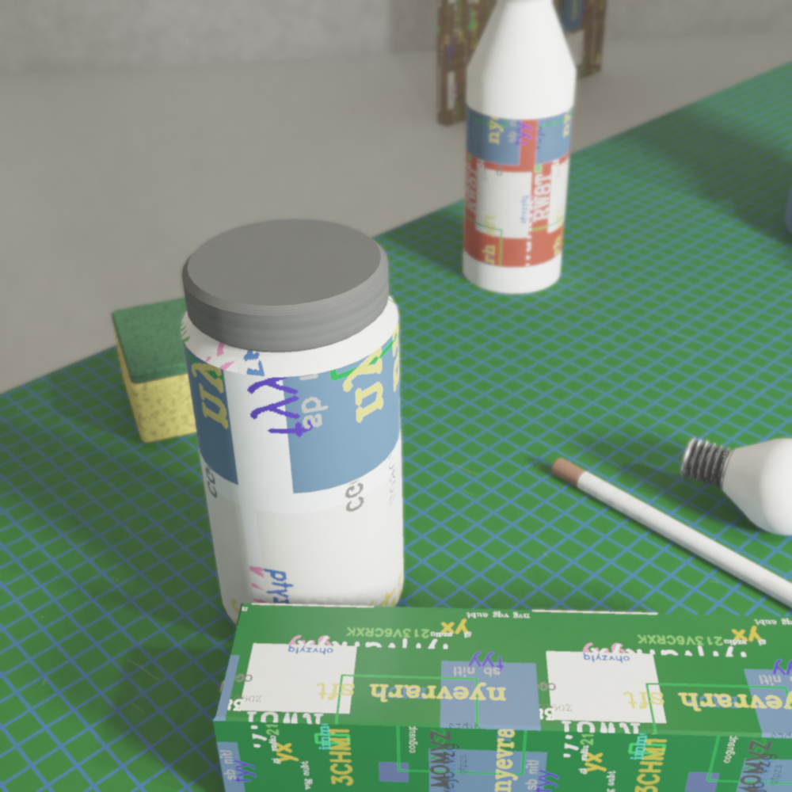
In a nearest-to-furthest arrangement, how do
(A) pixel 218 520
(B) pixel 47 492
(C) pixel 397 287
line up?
1. (A) pixel 218 520
2. (B) pixel 47 492
3. (C) pixel 397 287

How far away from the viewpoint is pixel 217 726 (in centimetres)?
29.0

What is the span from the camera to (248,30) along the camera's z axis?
3.482m

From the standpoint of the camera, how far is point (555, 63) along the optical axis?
1.670 ft

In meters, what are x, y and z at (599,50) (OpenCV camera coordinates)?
(0.643, -1.094, 3.308)

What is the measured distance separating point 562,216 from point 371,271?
28.7 cm

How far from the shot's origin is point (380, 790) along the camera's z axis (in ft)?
0.992

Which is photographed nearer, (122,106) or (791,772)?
(791,772)

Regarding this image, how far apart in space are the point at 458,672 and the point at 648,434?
195mm

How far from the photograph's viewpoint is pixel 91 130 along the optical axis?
3000 mm

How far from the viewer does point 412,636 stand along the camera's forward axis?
0.312 meters

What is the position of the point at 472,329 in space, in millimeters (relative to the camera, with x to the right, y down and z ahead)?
(39, -34, 538)

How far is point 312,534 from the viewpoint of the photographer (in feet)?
1.065

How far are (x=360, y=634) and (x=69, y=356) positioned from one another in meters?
1.773

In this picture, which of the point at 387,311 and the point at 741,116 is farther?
the point at 741,116

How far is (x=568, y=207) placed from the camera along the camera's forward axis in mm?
662

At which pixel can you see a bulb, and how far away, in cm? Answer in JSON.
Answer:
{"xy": [748, 478], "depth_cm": 39.2}

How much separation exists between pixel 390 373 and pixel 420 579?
10.4 cm
